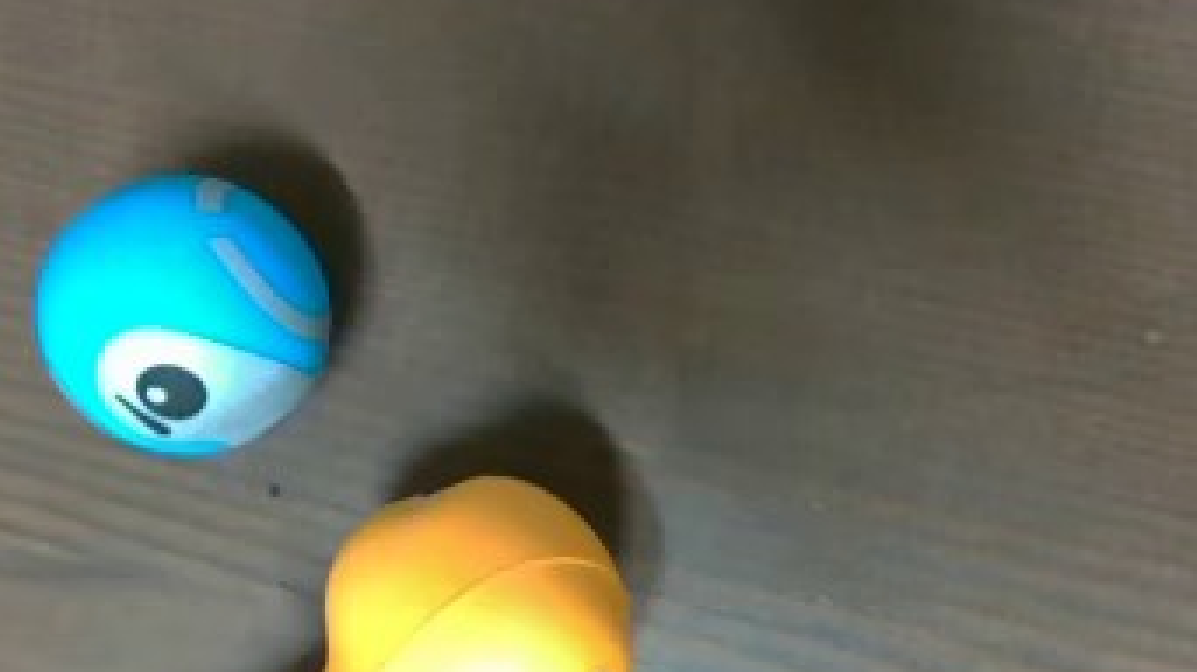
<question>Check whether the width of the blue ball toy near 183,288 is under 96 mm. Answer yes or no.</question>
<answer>yes</answer>
